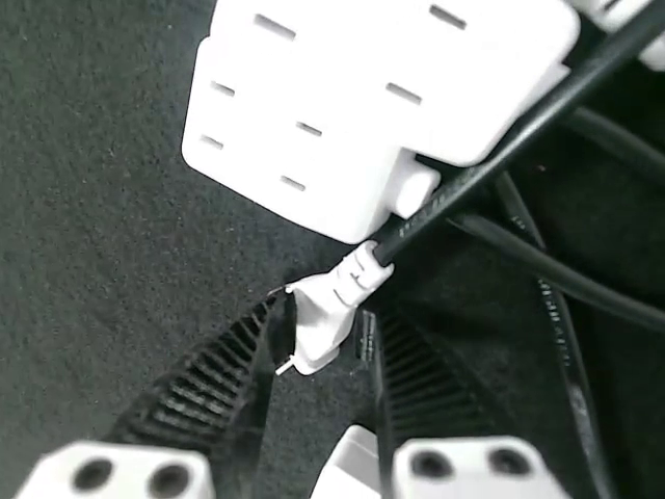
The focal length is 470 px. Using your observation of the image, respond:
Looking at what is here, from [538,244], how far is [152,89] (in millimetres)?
101

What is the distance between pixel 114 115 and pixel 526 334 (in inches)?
4.73

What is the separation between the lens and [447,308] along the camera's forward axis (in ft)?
0.359

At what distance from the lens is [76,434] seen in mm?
206

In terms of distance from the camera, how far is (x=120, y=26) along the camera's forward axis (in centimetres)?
12.1

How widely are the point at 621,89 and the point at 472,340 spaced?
0.059 m

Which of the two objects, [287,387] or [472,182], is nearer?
[472,182]

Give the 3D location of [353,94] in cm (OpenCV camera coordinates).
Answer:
(0.5, -2.5, 7.9)

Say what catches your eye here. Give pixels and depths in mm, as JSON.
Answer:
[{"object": "outlet block", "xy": [353, 94], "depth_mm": 79}]

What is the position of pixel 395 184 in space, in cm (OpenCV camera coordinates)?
(1.3, -1.1, 9.2)

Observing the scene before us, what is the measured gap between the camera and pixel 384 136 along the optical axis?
82mm

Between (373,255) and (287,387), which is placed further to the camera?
(287,387)

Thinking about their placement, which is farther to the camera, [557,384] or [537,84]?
[557,384]

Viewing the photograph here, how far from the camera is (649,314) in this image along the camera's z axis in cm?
8.8

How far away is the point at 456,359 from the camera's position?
0.100 metres

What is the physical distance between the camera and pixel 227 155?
101 mm

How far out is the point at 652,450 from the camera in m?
0.100

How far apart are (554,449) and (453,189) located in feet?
0.224
